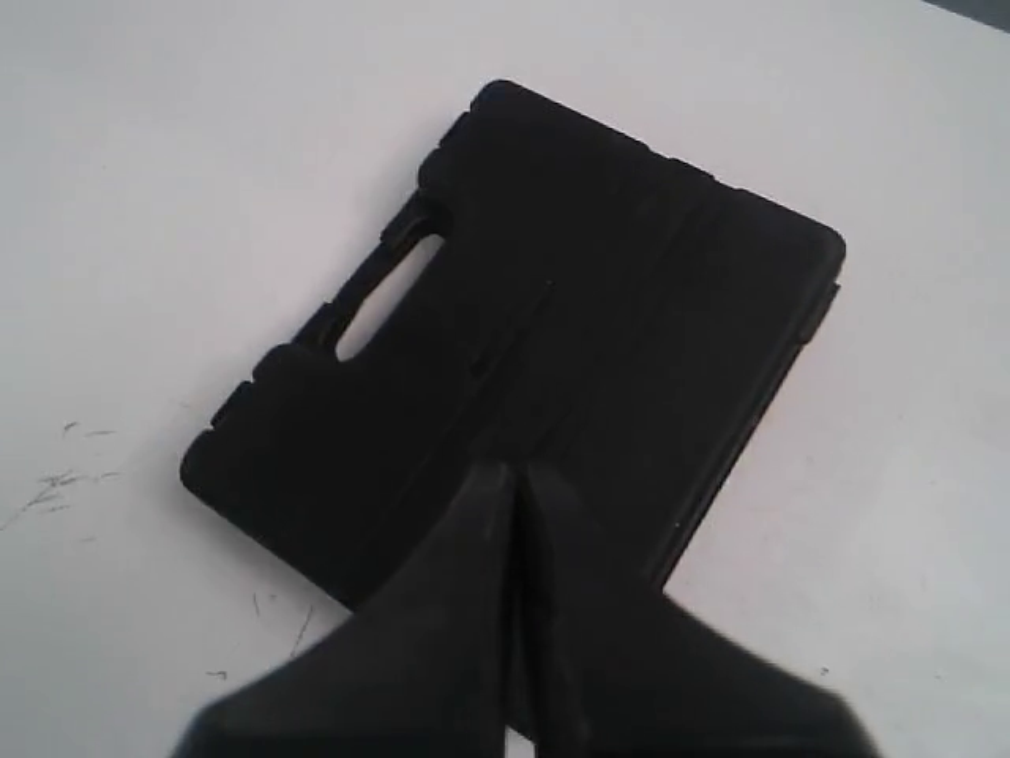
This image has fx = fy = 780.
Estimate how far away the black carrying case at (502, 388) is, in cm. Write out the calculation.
True span ≈ 24.2 cm
Opposite edges: (392, 572), (647, 147)
Span in pixels = √((647 − 392)² + (572 − 147)²) = 496 px
Depth = focal length × true span / span in pixels = 780 × 24.2 / 496 = 38.1 cm
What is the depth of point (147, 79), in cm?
51.2
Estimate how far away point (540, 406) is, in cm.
35.2
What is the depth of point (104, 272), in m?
0.463
